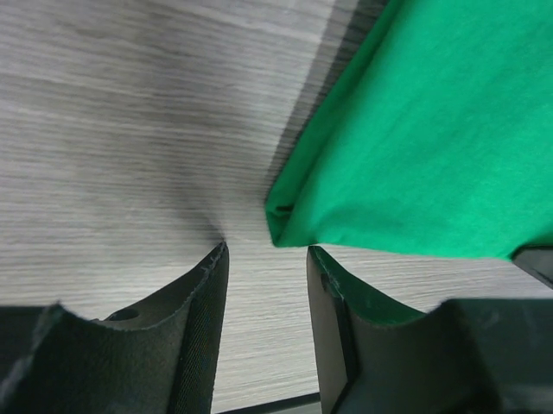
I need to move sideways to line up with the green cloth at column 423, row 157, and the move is 6.6 centimeters right.
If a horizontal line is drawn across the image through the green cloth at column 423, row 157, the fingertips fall below it.
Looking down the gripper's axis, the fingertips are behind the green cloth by 2.7 centimeters.
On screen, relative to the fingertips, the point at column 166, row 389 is lower.
